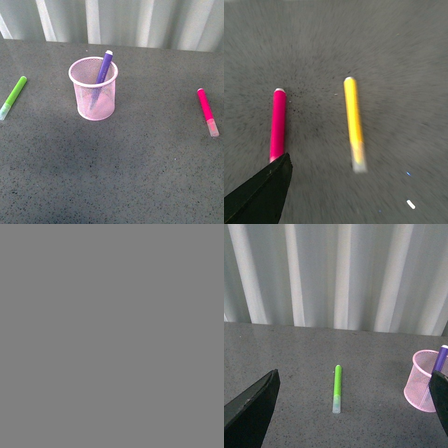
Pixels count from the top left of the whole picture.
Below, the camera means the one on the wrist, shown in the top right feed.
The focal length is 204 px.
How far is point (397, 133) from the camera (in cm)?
27.7
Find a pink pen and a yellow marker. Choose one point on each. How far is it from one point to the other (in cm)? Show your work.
Pink pen: at (278, 124), depth ≈ 26.7 cm
Yellow marker: at (355, 117), depth ≈ 27.5 cm
Difference across the image ≈ 10.1 cm
Depth difference = 27.5 - 26.7 = 0.8 cm
Total distance = sqrt(difference across the image^2 + depth difference^2) = sqrt(10.1^2 + 0.8^2) = 10.1 cm
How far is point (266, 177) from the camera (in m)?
0.078
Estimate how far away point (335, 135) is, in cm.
27.3
